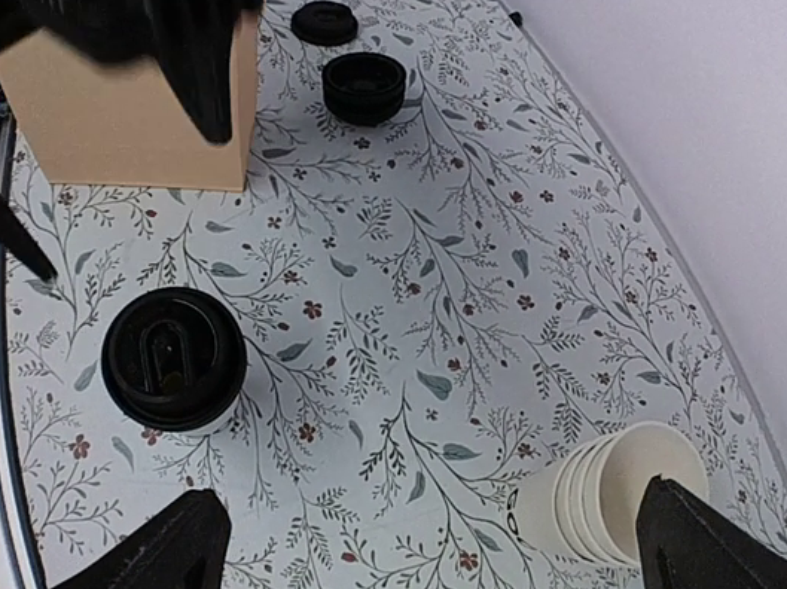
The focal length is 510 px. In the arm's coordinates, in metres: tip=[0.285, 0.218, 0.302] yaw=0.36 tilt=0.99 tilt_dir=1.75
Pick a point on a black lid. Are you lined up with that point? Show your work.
Black lid: at (174, 347)
Where the gripper would land if it went straight down: (327, 526)
Error right in the image ~ -0.101 m
Error up in the image ~ 0.090 m
Image right, in the arm's axes = (cos(yaw), sin(yaw)) = (cos(0.36), sin(0.36)) = (0.936, 0.352)
Image up, in the arm's axes = (-sin(yaw), cos(yaw)) = (-0.352, 0.936)
Move = error right * image right + error up * image up = -0.101 * (0.936, 0.352) + 0.090 * (-0.352, 0.936) = (-0.126, 0.049) m
New position = tip + move = (0.285, 0.218) + (-0.126, 0.049) = (0.159, 0.267) m
Distance to move = sqrt((-0.126)**2 + 0.049**2) = 0.135 m
Lined up (within 0.02 m)? 0.135 >= 0.02, so no
